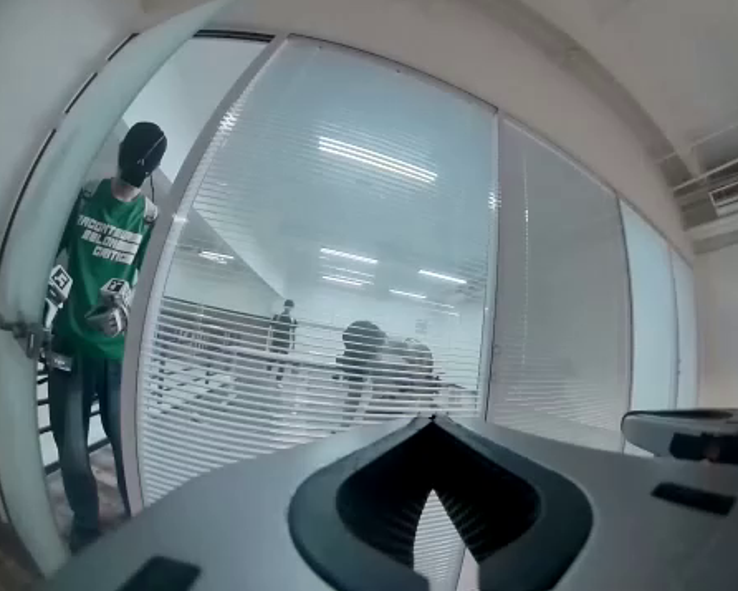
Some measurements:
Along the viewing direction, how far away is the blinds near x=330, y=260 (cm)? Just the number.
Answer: 68.9
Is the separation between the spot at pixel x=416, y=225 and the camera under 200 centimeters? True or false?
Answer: true
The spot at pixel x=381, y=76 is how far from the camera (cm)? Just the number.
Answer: 80.4
